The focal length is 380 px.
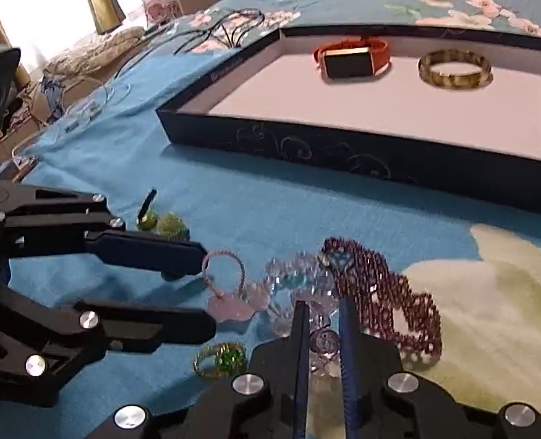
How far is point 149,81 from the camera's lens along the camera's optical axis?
18.63 inches

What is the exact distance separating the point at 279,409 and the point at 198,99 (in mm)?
301

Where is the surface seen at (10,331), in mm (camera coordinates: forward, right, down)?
(112, -98, 41)

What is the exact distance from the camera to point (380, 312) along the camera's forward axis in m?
0.147

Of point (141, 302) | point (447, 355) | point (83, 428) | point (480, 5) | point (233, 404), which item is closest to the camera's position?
point (233, 404)

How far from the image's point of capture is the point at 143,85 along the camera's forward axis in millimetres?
474

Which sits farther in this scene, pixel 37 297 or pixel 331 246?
pixel 37 297

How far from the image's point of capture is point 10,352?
0.097 meters

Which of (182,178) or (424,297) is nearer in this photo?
(424,297)

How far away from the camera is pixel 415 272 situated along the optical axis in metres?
0.156

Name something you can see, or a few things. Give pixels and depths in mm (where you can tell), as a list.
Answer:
- purple beaded bracelet (384,297)
- small green ring (220,359)
- greenish bangle (455,68)
- orange watch (352,57): 291 mm
- shallow dark tray (381,162): 195 mm

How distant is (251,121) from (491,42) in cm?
21.7

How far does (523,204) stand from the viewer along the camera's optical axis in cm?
15.5

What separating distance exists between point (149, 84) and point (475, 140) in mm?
408

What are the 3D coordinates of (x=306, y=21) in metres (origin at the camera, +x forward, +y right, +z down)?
(0.639, 0.058, -0.370)

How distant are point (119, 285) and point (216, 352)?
8.5 cm

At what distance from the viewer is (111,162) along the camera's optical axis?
0.326 metres

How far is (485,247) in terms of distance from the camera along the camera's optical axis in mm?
151
